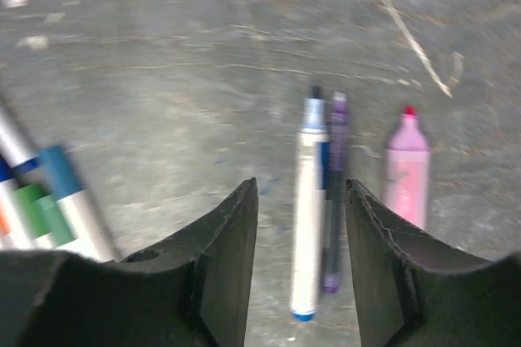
1. How far must you still advance to be level with the pink highlighter @ x=408, y=148? Use centimetres. Round it. Return JSON.
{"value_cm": 5}
2. The blue pen cap @ x=55, y=161 on the left side of the tool? Return JSON.
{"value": true}
3. Would a move to the left bring the gripper in line with the pink highlighter @ x=408, y=148? Return JSON.
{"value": false}
4. Teleop check — nudging the hand 2cm forward, would it still be short of the blue pen cap @ x=55, y=161? Return JSON.
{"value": true}
